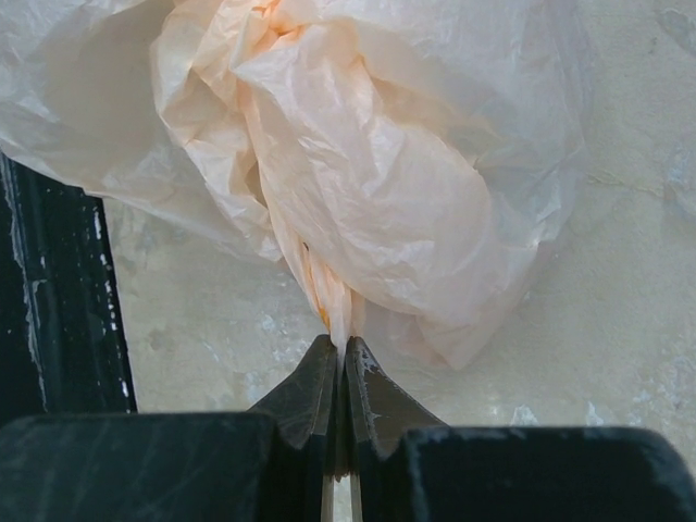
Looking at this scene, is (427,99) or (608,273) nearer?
(427,99)

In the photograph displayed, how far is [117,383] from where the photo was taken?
319 mm

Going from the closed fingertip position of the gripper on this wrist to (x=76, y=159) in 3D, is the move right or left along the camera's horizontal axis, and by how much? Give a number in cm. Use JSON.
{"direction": "left", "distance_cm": 9.3}

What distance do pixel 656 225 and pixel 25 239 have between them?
0.407 metres

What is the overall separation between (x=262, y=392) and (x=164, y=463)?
284mm

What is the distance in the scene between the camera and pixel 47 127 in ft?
0.499

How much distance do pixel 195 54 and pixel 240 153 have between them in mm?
30

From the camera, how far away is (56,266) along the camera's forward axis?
327mm

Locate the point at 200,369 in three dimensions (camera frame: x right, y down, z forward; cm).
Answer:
(-9.8, 7.2, 31.1)

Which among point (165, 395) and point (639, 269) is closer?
point (639, 269)

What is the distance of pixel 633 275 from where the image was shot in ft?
0.863

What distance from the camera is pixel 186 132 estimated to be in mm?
143

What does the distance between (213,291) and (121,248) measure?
7.5cm

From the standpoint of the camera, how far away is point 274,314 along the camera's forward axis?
11.90 inches

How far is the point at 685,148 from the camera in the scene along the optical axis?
25.9 cm

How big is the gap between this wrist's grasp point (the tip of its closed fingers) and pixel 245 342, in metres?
0.173

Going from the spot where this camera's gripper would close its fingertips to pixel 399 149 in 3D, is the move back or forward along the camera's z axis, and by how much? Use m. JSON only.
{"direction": "back", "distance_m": 0.022}

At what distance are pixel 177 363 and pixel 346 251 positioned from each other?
229 millimetres

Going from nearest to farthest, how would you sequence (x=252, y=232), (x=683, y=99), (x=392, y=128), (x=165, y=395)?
(x=392, y=128) < (x=252, y=232) < (x=683, y=99) < (x=165, y=395)

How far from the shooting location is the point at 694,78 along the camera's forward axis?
25.9 centimetres

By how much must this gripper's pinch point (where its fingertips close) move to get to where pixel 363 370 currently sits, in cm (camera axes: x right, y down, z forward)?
(0.5, -0.3, -4.1)

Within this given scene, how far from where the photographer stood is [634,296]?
0.861 feet

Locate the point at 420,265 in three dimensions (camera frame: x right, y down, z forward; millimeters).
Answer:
(20, 1, 131)

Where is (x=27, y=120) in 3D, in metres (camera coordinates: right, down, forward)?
(-0.102, -0.045, 0.149)

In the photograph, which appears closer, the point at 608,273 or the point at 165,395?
the point at 608,273

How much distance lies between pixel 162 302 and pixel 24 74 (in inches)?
7.82

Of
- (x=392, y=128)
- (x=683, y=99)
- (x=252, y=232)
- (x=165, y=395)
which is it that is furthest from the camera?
(x=165, y=395)
